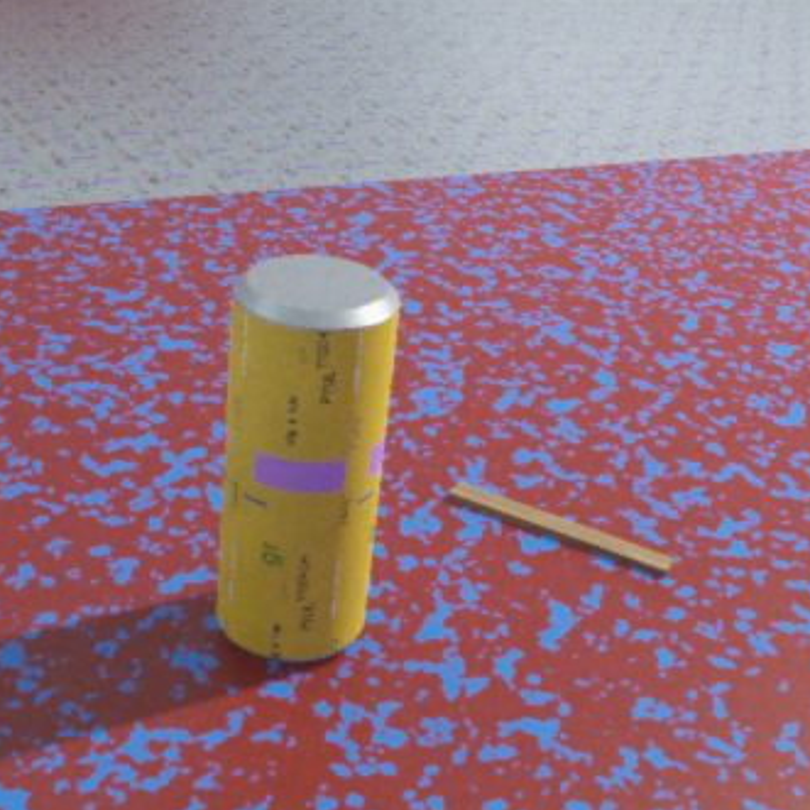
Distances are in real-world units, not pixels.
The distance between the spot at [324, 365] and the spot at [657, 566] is 19.5 cm.
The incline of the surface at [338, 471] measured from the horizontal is 90 deg.
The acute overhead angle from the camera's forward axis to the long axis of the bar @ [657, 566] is 66 deg.
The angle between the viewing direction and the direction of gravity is 62 deg.
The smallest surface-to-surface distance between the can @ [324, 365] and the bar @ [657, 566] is 8.4 cm.
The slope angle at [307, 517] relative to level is 90 deg.
